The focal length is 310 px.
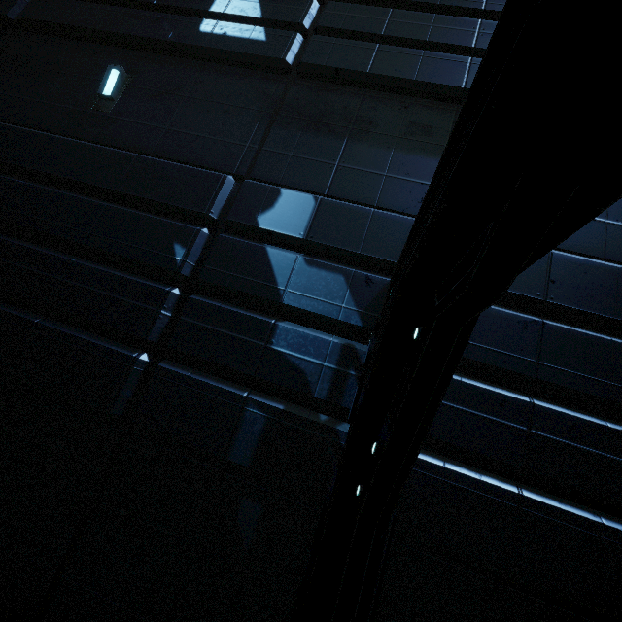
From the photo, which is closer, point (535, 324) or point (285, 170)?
point (535, 324)

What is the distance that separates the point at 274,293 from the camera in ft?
13.0

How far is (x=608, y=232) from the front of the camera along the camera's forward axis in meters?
4.11

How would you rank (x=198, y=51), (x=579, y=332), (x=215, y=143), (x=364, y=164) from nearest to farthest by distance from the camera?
(x=579, y=332), (x=364, y=164), (x=215, y=143), (x=198, y=51)

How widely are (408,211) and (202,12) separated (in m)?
5.62

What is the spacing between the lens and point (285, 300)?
3.91 m

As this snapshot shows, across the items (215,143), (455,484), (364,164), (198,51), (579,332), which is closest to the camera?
(455,484)

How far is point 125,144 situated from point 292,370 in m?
4.79

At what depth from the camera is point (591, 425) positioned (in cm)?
324

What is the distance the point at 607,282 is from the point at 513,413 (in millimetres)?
2009

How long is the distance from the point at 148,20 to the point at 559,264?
8.08m

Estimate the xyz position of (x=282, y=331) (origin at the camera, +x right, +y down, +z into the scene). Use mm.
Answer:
(-349, 254, 3787)

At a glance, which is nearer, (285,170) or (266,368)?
(266,368)

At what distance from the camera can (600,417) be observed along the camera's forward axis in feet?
10.9

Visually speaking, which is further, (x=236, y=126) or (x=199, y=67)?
(x=199, y=67)

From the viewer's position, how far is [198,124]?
523 centimetres

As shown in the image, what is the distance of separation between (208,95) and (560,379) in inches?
263

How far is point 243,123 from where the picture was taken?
5164 millimetres

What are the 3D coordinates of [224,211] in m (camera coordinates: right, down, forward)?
(-1.28, -1.48, 4.62)

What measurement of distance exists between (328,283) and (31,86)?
6.96 metres

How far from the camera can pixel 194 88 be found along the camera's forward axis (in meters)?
5.50

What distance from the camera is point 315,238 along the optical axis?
4.15m

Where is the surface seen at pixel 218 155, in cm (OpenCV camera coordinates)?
(-149, -249, 499)
